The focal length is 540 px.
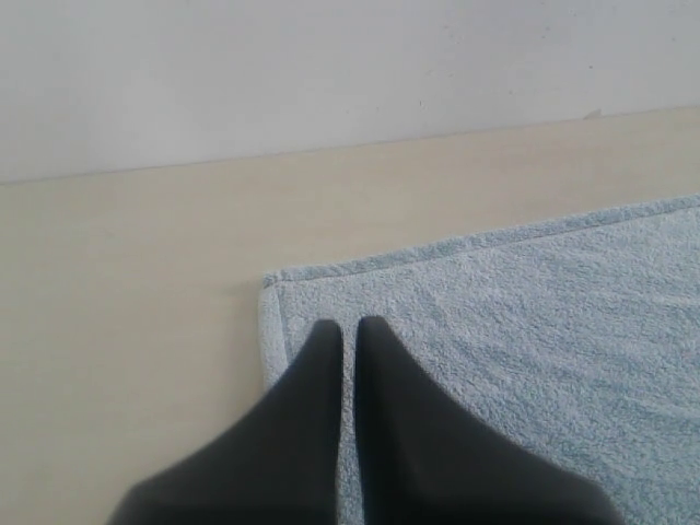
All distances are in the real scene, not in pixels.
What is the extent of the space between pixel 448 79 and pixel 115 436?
516mm

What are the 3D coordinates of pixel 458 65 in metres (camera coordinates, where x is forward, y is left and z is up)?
(0.641, -0.131, 0.205)

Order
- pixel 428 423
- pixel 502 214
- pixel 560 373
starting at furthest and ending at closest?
pixel 502 214
pixel 560 373
pixel 428 423

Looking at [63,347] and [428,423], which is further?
[63,347]

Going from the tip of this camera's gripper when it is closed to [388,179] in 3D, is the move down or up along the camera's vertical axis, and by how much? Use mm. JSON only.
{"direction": "up", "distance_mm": 97}

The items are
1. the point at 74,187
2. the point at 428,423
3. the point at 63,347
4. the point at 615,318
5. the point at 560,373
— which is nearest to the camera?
the point at 428,423

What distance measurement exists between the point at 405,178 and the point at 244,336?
0.909 feet

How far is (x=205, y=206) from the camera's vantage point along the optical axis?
58.3 centimetres

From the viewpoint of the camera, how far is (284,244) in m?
0.506

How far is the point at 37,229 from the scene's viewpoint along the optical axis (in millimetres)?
572

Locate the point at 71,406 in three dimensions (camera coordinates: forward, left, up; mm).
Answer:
(365, 185, -112)

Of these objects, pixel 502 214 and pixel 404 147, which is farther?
pixel 404 147

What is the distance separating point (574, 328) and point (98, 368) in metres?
0.339

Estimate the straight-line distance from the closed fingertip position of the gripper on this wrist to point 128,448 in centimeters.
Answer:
26.9

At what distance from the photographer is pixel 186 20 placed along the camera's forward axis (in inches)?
23.10

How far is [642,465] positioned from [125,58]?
0.604 meters

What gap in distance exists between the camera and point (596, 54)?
648 mm

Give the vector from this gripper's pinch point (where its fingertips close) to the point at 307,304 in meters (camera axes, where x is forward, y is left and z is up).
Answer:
(0.307, 0.034, -0.021)

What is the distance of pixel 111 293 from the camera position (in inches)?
18.34

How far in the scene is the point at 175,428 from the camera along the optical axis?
0.341m

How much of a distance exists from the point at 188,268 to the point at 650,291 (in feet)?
1.239

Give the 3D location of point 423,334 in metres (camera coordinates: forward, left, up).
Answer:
(0.386, -0.054, -0.069)

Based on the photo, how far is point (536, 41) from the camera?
2.075 ft

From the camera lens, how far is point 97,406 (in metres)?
0.362

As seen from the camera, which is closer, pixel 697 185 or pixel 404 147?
pixel 697 185

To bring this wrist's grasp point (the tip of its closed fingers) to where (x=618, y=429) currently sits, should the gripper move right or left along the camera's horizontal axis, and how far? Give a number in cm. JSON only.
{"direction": "right", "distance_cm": 15.2}

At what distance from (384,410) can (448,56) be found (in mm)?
615
